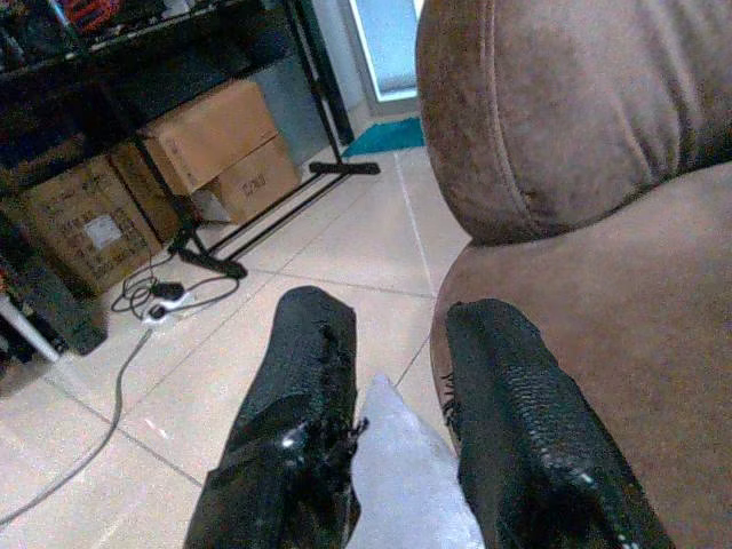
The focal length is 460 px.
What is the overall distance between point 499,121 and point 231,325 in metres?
0.919

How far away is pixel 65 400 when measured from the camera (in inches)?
43.94

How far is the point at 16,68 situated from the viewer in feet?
3.836

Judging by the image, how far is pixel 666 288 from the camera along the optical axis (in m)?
0.312

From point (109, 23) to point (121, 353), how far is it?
847 millimetres

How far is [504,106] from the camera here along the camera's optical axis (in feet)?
1.245

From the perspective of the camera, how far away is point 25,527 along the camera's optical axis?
83.8 cm

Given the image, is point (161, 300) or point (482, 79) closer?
point (482, 79)

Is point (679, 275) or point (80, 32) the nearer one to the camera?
point (679, 275)

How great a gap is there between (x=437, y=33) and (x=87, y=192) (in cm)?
145.0

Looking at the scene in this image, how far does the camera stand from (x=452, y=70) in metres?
0.379

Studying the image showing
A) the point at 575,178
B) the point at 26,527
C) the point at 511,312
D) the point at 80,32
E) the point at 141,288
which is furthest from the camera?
the point at 141,288

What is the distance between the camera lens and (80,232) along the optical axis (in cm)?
146.4

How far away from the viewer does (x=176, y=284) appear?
4.150 feet

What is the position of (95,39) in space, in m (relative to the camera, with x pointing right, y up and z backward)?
(-0.702, 0.600, -1.161)

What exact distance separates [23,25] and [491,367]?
5.167 ft

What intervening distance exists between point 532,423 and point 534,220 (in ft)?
1.282

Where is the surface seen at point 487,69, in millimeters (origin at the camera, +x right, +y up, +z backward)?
(97, 167, -372)

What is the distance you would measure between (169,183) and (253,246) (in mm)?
344

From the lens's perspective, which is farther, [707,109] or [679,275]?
[707,109]

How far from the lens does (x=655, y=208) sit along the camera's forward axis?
397 mm

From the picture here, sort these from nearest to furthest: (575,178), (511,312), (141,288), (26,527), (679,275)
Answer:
1. (511,312)
2. (679,275)
3. (575,178)
4. (26,527)
5. (141,288)

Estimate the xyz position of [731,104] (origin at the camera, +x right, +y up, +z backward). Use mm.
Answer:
(337, 158, -426)
